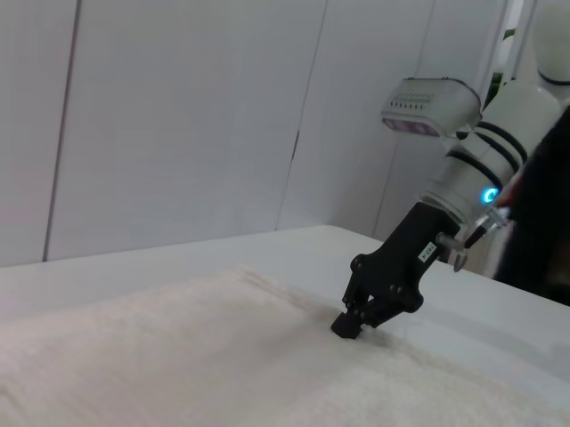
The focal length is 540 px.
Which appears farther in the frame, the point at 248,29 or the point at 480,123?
the point at 248,29

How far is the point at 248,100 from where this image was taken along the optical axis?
71.2 centimetres

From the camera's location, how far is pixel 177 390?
0.384 meters

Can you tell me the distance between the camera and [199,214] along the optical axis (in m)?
0.715

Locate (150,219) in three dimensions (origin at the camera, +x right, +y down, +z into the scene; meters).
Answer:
(-0.153, 0.004, 0.649)

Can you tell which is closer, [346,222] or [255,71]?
[255,71]

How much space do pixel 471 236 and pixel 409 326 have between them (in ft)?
0.501

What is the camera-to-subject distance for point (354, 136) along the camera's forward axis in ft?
3.169

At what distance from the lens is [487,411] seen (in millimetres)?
458

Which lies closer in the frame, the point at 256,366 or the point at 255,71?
the point at 256,366

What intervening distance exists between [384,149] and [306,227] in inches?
9.93

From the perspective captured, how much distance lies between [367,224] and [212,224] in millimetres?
478

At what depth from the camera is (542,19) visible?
461 millimetres

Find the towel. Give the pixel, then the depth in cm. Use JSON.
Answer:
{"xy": [179, 357], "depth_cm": 42.9}

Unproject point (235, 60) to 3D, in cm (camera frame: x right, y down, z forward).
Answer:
(-5.3, -18.9, 66.4)

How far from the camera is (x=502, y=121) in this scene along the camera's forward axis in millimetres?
476

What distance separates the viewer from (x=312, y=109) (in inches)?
32.91

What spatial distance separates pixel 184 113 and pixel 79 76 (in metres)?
0.147
